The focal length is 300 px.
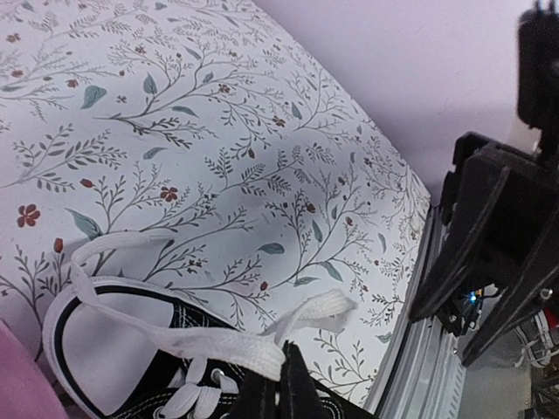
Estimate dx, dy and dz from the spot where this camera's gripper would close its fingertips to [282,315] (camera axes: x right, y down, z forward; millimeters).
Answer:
(4, 32, 123)

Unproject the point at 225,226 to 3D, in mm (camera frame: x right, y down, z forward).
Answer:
(-40, 16, 229)

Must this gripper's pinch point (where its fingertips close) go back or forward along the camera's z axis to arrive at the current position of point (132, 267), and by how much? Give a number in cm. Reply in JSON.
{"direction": "forward", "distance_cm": 7.7}

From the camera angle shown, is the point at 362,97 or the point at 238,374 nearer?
the point at 238,374

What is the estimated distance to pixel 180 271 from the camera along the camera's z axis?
0.619ft

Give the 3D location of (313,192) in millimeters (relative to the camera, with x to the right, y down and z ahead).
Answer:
(38, -14, 314)

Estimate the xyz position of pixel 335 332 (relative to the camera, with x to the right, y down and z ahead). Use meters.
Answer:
(0.051, 0.109, 0.238)

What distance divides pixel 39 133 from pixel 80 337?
15.7 centimetres

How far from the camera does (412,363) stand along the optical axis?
0.27 metres

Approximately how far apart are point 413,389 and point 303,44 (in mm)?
639

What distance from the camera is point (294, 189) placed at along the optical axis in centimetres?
29.9

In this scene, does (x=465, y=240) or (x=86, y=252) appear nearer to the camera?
(x=465, y=240)

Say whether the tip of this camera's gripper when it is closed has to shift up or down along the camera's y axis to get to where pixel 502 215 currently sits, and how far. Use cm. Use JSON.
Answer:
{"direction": "up", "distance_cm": 4.7}

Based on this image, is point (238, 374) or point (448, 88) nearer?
point (238, 374)

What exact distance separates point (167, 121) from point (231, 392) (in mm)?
218

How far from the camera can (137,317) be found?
125 millimetres

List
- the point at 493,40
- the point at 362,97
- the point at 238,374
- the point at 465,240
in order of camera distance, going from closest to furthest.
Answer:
the point at 465,240 → the point at 238,374 → the point at 493,40 → the point at 362,97

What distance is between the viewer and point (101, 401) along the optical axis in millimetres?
95

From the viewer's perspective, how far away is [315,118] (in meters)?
0.40

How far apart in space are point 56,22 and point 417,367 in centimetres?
54.9

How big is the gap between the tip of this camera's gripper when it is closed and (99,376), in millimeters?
81

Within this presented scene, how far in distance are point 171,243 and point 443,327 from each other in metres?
0.36

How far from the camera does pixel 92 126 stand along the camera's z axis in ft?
0.65

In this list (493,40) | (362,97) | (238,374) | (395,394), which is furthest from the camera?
(362,97)

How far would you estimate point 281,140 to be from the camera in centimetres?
32.8

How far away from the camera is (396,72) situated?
0.51m

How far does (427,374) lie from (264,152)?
0.31 m
